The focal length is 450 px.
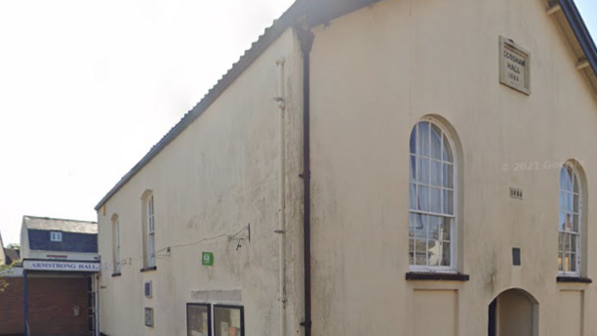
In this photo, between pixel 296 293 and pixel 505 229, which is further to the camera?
pixel 505 229

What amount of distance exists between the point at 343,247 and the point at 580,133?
814 cm

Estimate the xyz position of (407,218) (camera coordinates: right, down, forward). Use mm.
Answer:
(1751, 820, 7148)

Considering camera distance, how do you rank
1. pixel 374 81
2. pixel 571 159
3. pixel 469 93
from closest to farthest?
1. pixel 374 81
2. pixel 469 93
3. pixel 571 159

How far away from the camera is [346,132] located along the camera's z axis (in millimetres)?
6611

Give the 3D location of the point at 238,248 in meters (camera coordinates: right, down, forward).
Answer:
(-1.00, 1.35, 7.37)

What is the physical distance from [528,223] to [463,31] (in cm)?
414

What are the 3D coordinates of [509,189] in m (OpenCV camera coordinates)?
(4.26, 0.46, 8.99)

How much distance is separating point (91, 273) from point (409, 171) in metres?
18.2

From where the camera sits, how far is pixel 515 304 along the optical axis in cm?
972

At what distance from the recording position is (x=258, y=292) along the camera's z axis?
262 inches

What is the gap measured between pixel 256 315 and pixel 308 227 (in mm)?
1771

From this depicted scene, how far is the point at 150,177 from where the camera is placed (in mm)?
12846

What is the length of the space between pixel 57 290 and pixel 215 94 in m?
17.6

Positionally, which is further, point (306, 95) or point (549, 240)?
point (549, 240)

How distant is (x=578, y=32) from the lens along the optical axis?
1085 centimetres

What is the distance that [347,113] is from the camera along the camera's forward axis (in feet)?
21.8

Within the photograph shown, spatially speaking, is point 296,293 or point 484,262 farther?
point 484,262

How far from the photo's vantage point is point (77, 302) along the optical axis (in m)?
21.3

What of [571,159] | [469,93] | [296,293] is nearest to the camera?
[296,293]

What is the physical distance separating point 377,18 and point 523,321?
23.5ft

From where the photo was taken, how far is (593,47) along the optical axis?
36.6 feet

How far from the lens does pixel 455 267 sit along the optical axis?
7.99 metres
